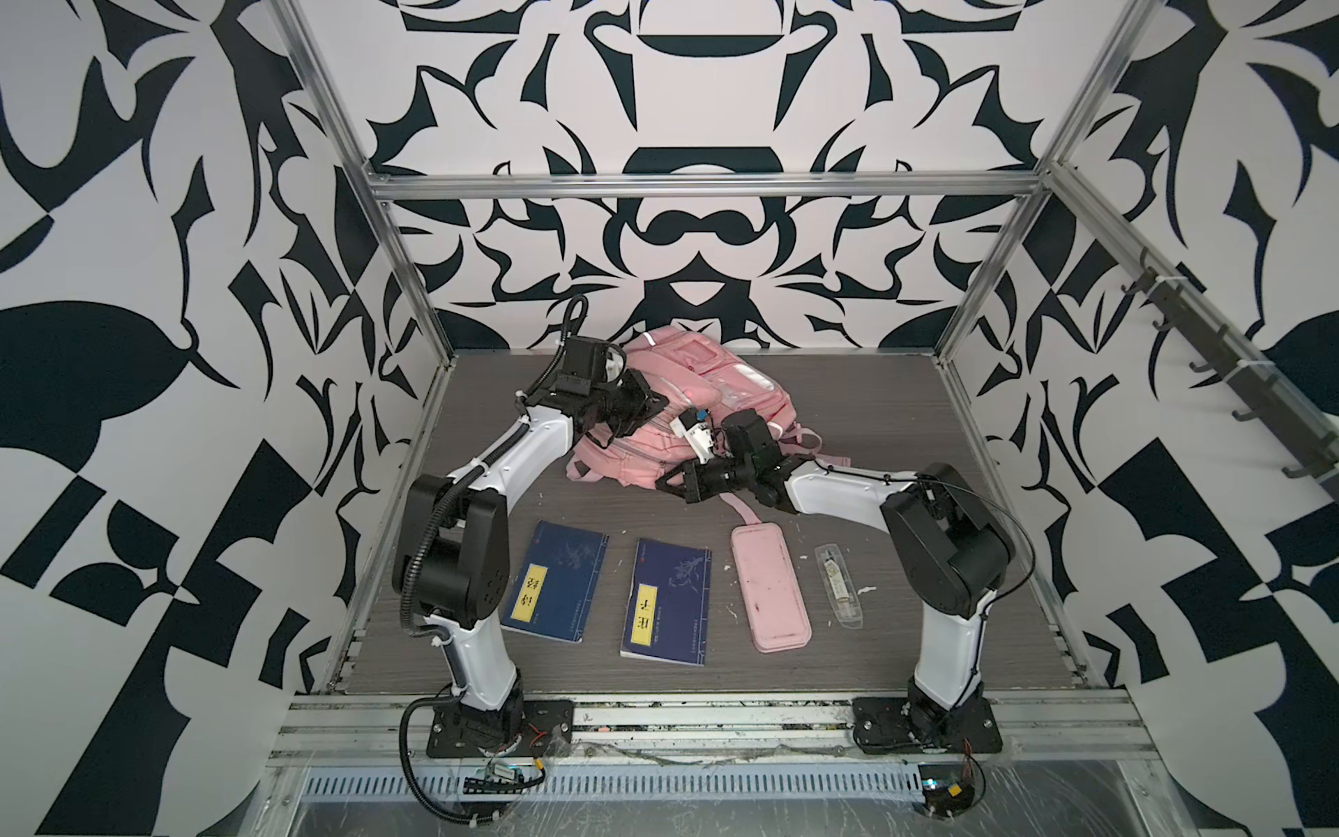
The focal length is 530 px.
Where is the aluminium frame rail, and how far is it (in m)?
(327, 730), 0.767 m
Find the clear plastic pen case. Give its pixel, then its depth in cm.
(844, 601), 86.5 cm
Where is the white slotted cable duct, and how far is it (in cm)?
(442, 785), 71.5 cm
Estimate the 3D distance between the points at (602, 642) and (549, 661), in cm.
8.6
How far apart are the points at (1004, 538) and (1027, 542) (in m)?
0.595
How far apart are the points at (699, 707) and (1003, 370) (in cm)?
87.8
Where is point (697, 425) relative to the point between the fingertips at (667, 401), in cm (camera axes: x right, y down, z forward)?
4.9, 3.9, -6.1
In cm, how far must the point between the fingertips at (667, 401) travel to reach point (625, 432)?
10.5
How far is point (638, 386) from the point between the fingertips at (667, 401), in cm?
10.8
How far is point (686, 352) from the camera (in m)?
1.171
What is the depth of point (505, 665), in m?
0.645
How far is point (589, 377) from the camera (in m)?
0.744
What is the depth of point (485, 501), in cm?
49.0
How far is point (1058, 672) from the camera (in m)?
0.823
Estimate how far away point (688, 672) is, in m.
0.809
